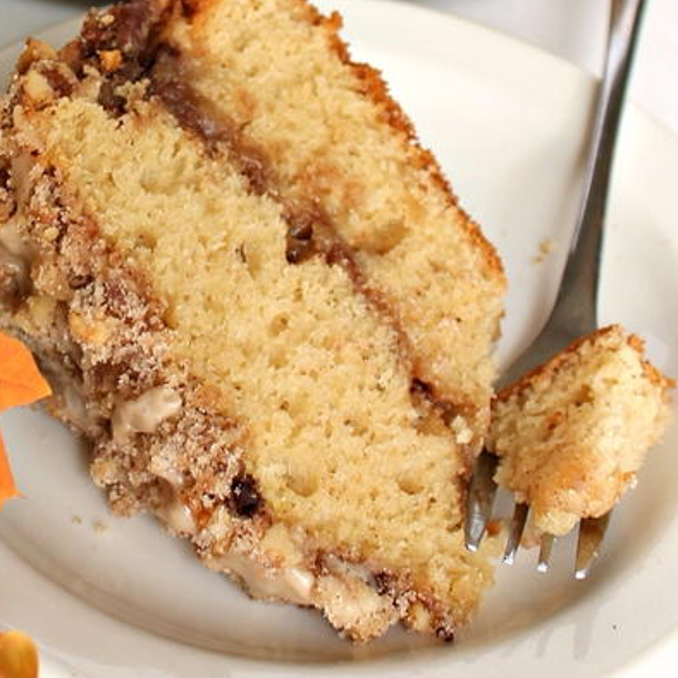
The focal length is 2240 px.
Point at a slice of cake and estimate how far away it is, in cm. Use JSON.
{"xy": [243, 293], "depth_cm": 41.2}
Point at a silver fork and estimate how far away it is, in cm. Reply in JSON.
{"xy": [589, 228], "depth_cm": 45.4}
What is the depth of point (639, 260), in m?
0.454
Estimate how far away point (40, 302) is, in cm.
40.6
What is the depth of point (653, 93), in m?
0.535
